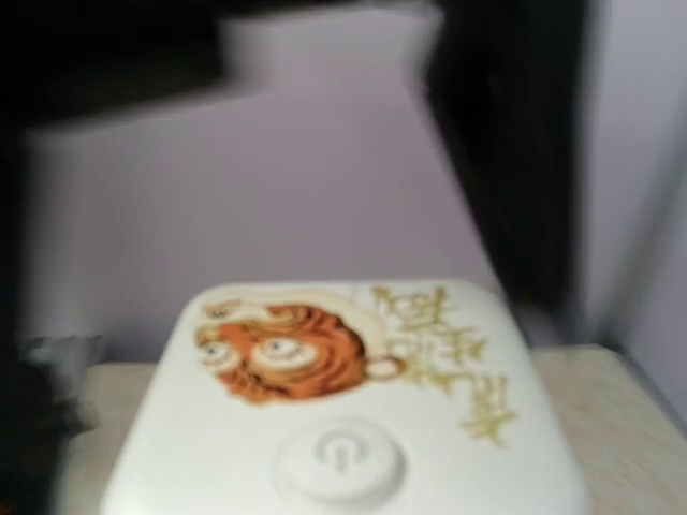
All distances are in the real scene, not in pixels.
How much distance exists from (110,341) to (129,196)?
19.5 centimetres

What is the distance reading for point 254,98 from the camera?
53.9 cm

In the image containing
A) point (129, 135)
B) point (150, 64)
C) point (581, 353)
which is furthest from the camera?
point (581, 353)

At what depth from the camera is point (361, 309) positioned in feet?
0.292

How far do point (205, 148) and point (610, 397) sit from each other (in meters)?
0.584

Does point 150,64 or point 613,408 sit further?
point 613,408

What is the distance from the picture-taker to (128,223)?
0.573 metres

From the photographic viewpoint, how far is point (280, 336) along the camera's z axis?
8.2cm

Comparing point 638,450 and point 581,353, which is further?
point 581,353

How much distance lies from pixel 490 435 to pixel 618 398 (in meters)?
0.707

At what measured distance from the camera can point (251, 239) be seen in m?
0.618

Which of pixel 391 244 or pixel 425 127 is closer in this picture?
pixel 425 127

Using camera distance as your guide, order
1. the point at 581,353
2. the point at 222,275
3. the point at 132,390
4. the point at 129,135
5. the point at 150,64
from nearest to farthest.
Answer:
the point at 150,64 → the point at 129,135 → the point at 132,390 → the point at 222,275 → the point at 581,353

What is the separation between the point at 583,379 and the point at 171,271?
21.47 inches

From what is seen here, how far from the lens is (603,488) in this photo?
1.721 feet

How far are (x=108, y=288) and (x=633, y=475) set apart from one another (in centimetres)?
63.3

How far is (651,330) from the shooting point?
28.05 inches

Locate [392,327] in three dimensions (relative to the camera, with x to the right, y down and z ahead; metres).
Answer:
(0.008, 0.011, 0.085)

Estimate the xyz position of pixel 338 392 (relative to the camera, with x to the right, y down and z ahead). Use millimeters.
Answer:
(0, 18, 72)

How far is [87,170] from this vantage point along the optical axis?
53.4 cm

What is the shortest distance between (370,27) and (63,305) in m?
0.463

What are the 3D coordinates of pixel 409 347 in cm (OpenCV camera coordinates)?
(1.1, 1.3, 8.1)

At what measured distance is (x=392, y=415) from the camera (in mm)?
68
